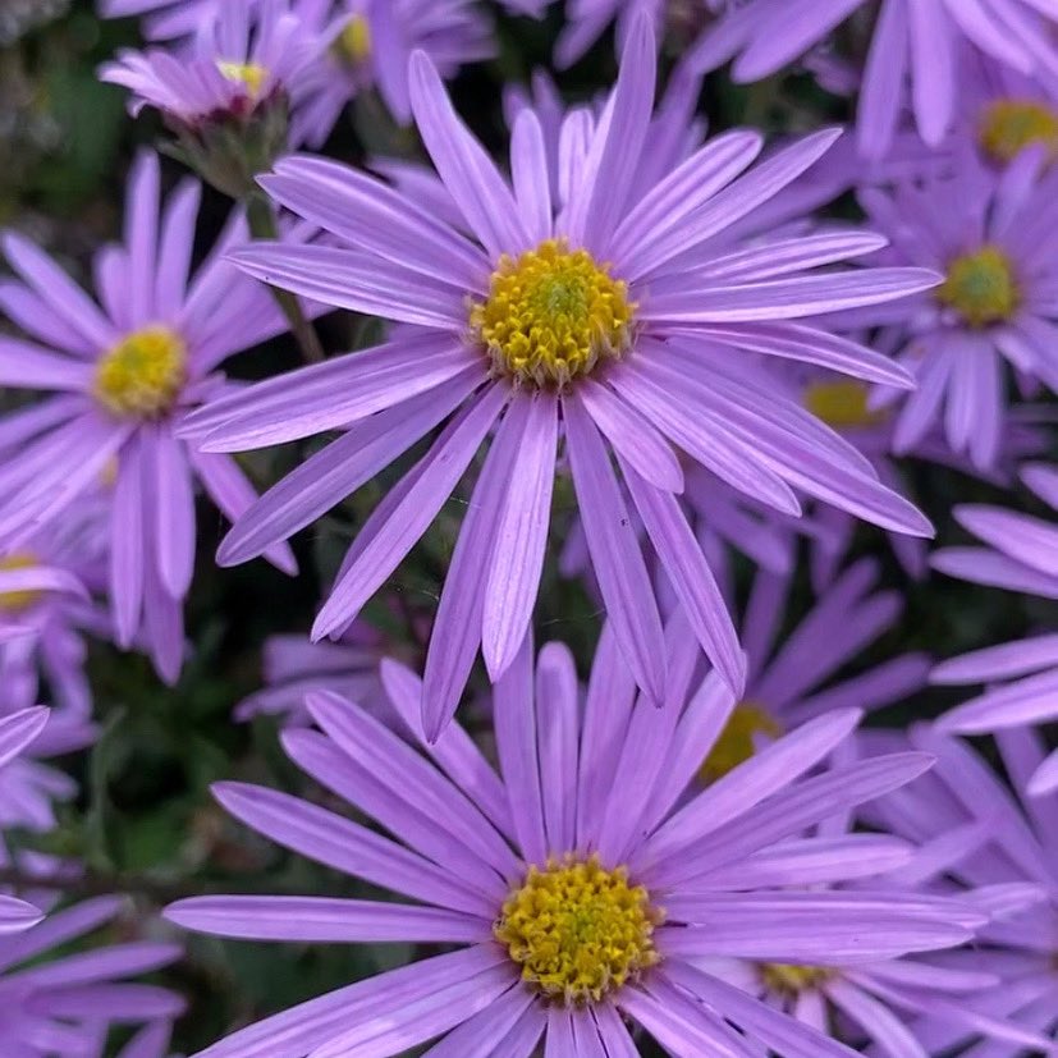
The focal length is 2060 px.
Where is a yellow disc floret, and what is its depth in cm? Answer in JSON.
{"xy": [578, 929], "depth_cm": 13.7}
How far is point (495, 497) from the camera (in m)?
0.133
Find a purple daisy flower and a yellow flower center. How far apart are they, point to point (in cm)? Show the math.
Purple daisy flower: pixel (554, 369), depth ~ 13.8 cm
Yellow flower center: pixel (553, 315), depth ~ 13.7 cm
Difference across the image ~ 0.4 cm
Depth difference = 13.8 - 13.7 = 0.1 cm
Total distance = sqrt(difference across the image**2 + depth difference**2) = sqrt(0.4**2 + 0.1**2) = 0.4 cm
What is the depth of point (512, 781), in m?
0.140
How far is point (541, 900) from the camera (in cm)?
14.0
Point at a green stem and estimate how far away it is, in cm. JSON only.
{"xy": [284, 297], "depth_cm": 14.9}
